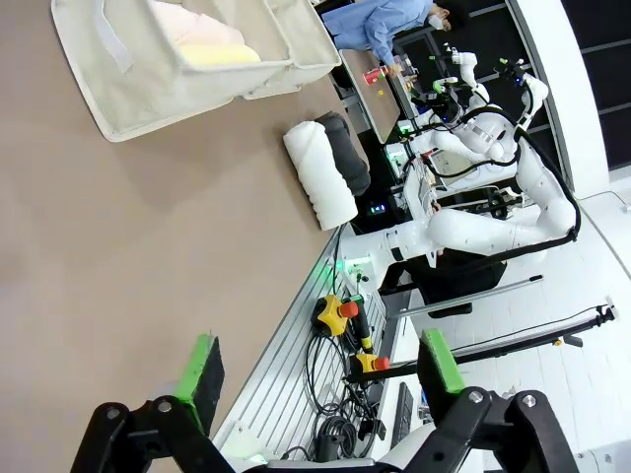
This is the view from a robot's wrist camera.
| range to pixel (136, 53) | 27cm |
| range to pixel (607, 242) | 286cm |
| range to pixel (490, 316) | 314cm |
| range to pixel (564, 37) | 285cm |
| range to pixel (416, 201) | 231cm |
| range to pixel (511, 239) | 86cm |
